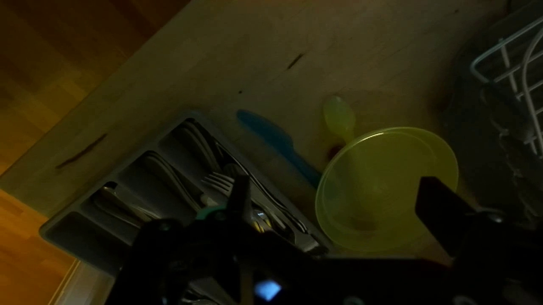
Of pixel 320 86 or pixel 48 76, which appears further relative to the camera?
pixel 48 76

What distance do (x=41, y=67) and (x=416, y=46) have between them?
139.0 centimetres

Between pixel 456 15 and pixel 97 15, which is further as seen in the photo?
pixel 97 15

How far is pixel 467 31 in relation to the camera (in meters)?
0.31

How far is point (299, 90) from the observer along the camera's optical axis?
1.106 feet

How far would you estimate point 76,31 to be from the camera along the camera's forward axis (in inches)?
44.89

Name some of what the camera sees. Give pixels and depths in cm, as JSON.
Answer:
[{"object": "blue utensil", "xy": [275, 139], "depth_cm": 36.7}, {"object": "bowl", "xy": [382, 199], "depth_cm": 41.5}]

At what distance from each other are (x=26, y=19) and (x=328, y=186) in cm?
130.2

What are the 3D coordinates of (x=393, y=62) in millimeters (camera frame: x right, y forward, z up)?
(125, 325, 96)

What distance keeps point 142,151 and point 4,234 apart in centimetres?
183.8

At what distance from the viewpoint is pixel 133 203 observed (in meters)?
0.37

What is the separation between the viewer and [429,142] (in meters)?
0.37

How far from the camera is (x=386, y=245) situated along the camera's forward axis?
43.5 centimetres

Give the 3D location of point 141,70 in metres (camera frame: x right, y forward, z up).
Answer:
(-0.136, 0.321, 0.086)

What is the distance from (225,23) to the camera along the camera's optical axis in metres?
0.30

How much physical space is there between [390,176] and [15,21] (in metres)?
1.38

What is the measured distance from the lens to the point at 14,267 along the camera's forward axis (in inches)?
68.15

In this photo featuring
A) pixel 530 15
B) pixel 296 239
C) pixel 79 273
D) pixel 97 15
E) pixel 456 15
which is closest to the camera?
pixel 530 15
